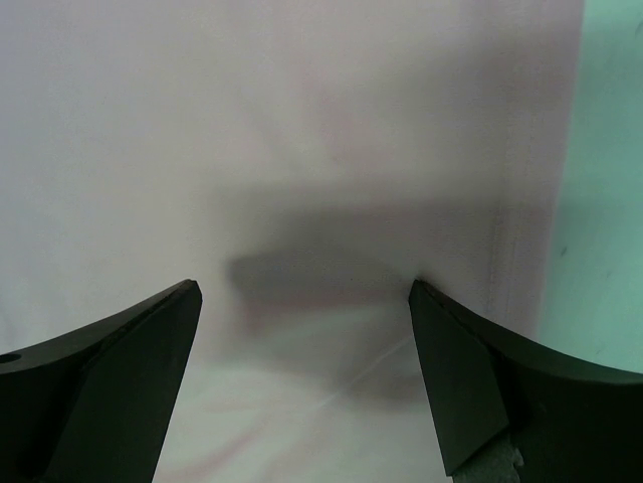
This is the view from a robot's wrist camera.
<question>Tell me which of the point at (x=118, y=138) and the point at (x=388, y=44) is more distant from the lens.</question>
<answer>point at (x=118, y=138)</answer>
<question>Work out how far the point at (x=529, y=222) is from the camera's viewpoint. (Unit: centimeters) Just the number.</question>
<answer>12.8</answer>
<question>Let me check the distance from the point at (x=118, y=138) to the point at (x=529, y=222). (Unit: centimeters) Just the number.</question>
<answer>15.4</answer>
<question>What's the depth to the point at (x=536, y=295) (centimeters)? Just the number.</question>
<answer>13.8</answer>
